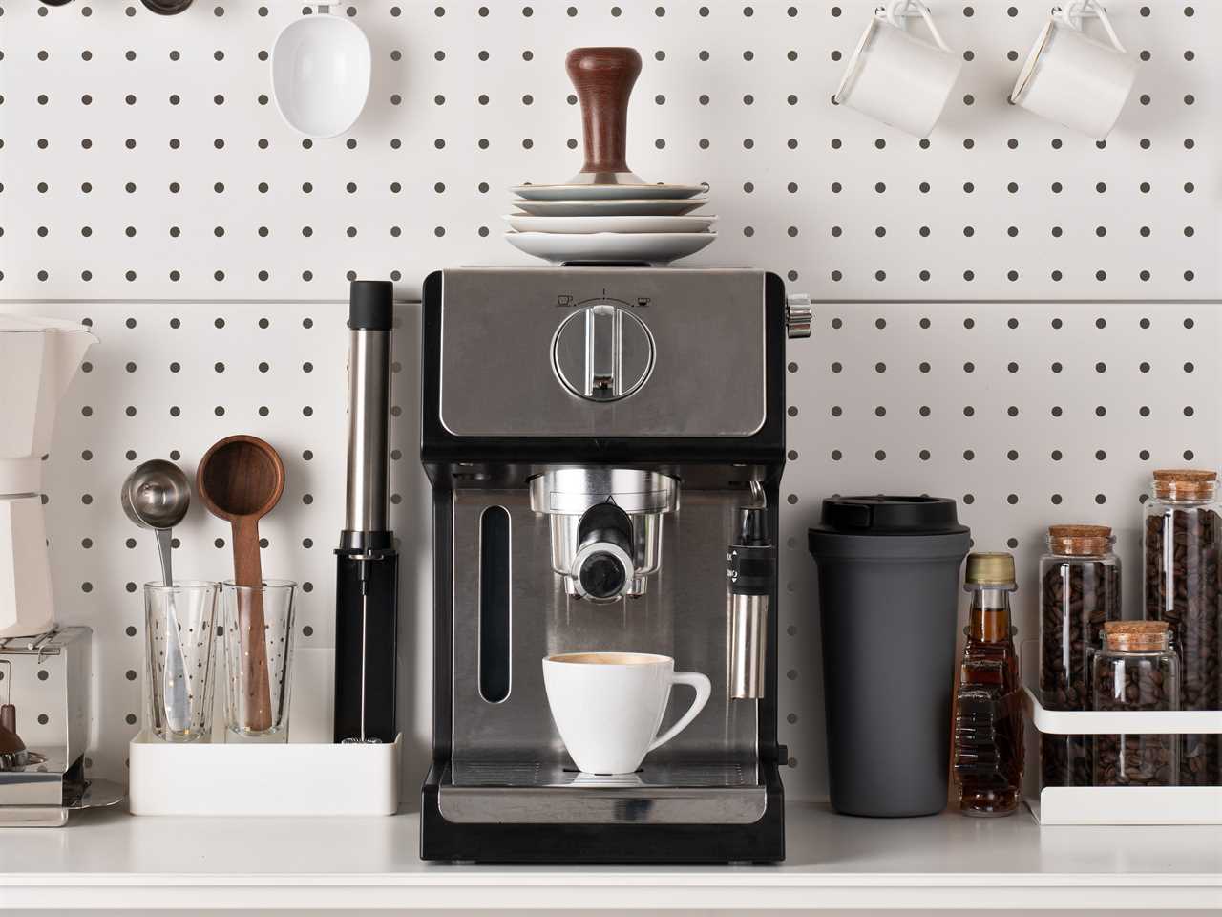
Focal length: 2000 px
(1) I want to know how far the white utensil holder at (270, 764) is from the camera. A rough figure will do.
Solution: The depth is 107 centimeters.
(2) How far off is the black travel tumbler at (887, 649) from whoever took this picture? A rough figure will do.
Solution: It's about 106 centimeters away.
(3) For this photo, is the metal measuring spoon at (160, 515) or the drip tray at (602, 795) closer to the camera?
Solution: the drip tray
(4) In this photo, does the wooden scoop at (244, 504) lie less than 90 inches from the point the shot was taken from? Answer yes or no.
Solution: yes
